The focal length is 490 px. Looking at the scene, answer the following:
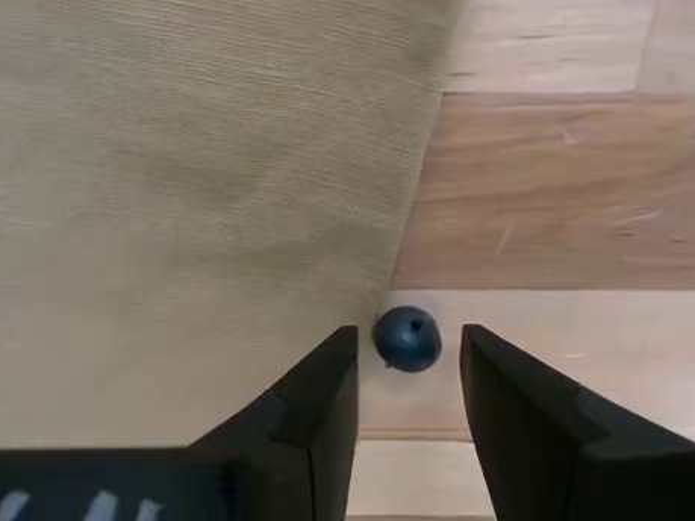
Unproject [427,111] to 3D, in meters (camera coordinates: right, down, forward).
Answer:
(0.015, -0.029, 0.093)

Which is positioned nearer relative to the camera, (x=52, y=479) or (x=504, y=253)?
(x=52, y=479)

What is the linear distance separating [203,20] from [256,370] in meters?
0.081

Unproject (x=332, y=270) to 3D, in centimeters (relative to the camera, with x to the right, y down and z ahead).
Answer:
(-0.3, 0.2, 11.2)

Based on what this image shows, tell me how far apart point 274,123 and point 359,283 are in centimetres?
4.1

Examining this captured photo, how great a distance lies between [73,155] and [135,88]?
0.064ft

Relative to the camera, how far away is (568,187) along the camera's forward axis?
10.0 cm

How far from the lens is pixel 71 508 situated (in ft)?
0.122

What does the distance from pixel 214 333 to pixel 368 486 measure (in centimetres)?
7.5

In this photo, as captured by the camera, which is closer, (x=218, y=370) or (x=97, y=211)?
(x=97, y=211)

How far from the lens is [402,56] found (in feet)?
0.288

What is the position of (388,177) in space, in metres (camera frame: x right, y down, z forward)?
(0.008, -0.017, 0.100)

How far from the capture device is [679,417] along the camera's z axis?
0.137m

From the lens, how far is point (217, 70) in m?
0.089

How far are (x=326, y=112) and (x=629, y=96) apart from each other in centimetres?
5.9

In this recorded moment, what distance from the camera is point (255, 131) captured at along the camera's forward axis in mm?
95

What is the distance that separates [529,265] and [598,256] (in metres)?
0.016

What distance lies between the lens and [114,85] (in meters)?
0.091

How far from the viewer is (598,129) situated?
94 mm

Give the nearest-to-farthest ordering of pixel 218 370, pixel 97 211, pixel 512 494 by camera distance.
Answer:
pixel 512 494 < pixel 97 211 < pixel 218 370

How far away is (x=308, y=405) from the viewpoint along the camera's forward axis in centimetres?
6.9

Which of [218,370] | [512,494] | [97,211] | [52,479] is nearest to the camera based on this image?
[52,479]

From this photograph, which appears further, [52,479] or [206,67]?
[206,67]
